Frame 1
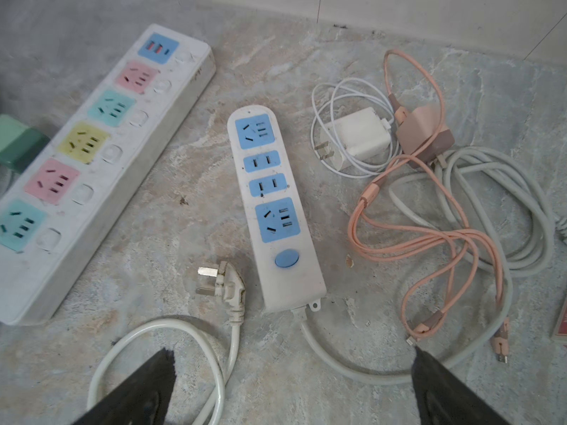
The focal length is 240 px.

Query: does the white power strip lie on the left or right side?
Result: left
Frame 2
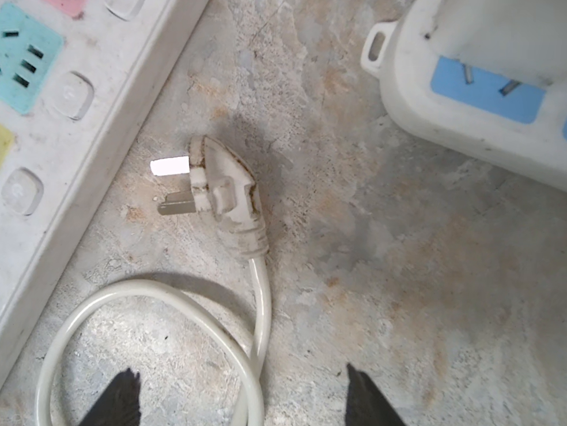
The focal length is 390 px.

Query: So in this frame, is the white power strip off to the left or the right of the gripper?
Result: left
